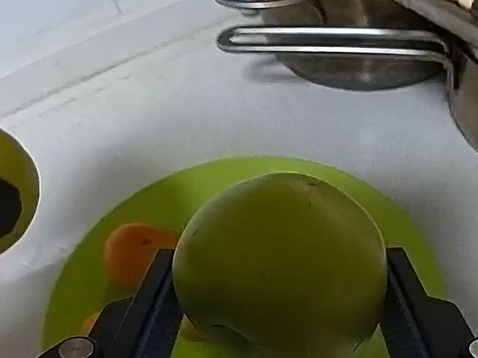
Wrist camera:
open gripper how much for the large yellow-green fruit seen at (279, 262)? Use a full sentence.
The width of the large yellow-green fruit seen at (279, 262) is 4.6 cm.

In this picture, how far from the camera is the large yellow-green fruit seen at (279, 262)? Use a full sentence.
The large yellow-green fruit seen at (279, 262) sits 8.8 cm from the camera.

